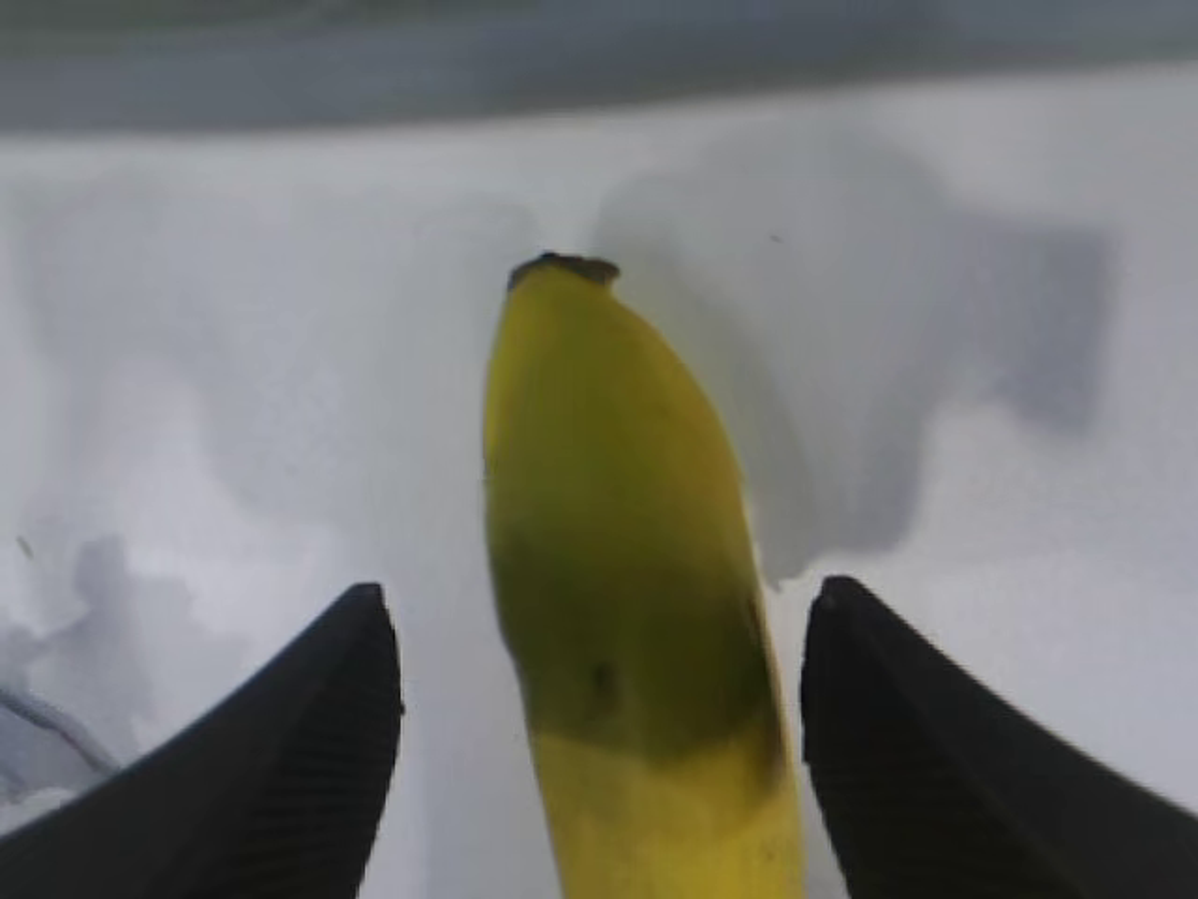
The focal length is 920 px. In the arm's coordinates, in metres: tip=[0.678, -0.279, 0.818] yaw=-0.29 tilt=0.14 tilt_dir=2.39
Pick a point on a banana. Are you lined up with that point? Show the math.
Banana: at (628, 637)
Where the gripper would land: (594, 606)
Gap right in the image: about 0.005 m
Gap up in the image: about 0.005 m (measured parallel to the ground, though from here the point appears below the landing spot)
Image right, in the arm's axes = (cos(yaw), sin(yaw)) = (cos(-0.29), sin(-0.29)) = (0.958, -0.286)
Image up, in the arm's axes = (-sin(yaw), cos(yaw)) = (0.286, 0.958)
Move = gap right * image right + gap up * image up = 0.005 * (0.958, -0.286) + 0.005 * (0.286, 0.958) = (0.006, 0.003) m
Goal = tip + move = (0.678, -0.279) + (0.006, 0.003) = (0.684, -0.276) m
Distance to move = sqrt(0.006^2 + 0.003^2) = 0.007 m
Lined up (within 0.02 m)? 0.007 < 0.02, so yes
